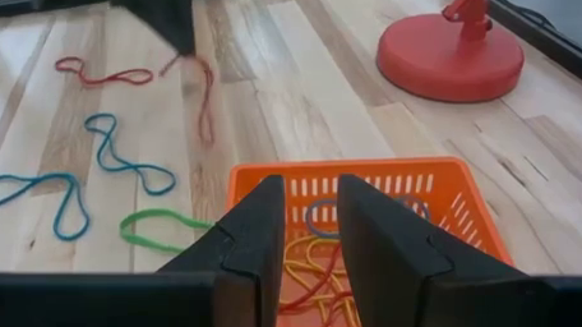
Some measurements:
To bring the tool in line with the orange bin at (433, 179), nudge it right.
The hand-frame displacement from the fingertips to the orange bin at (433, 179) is 9.6 cm to the right, 7.9 cm down and 15.0 cm forward.
